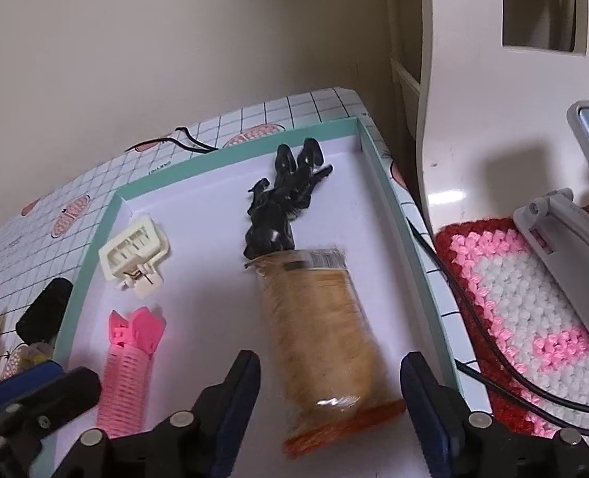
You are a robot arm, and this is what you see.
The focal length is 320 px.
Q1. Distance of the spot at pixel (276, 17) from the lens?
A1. 36.3 centimetres.

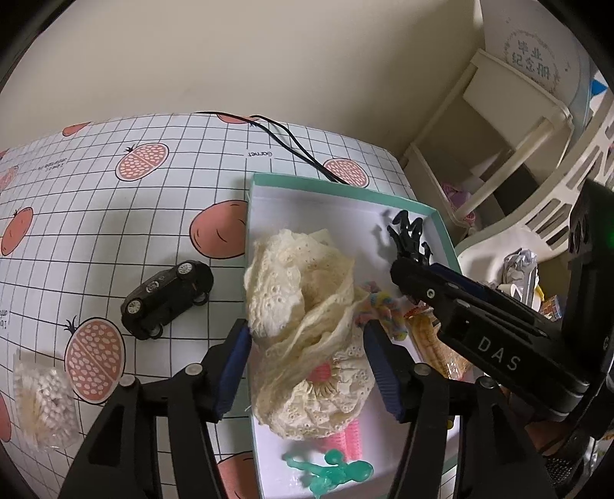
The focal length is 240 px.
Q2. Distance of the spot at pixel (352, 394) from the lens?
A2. 10.2 centimetres.

